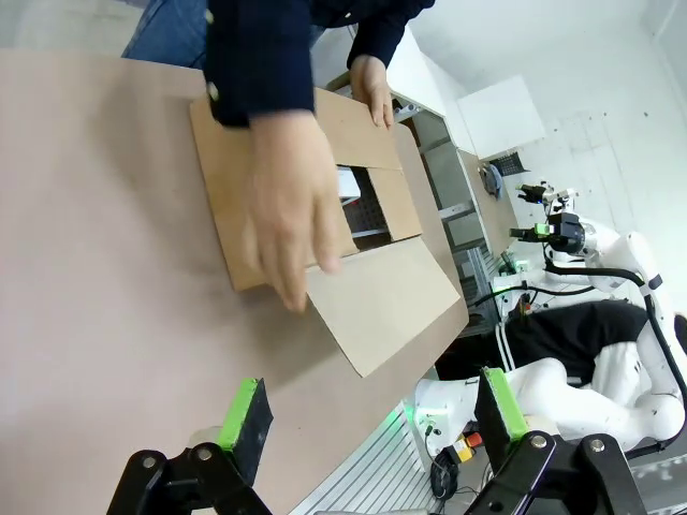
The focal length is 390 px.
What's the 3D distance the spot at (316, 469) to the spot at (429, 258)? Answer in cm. 38.7 cm or so.
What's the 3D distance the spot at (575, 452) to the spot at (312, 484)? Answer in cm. 46.3 cm or so.
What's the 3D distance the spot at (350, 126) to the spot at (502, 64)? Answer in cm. 285.9 cm or so.
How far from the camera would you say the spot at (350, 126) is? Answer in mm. 585 mm.
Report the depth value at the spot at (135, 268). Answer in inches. I'd say 14.0 in.
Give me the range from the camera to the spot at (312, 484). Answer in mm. It's about 467 mm away.
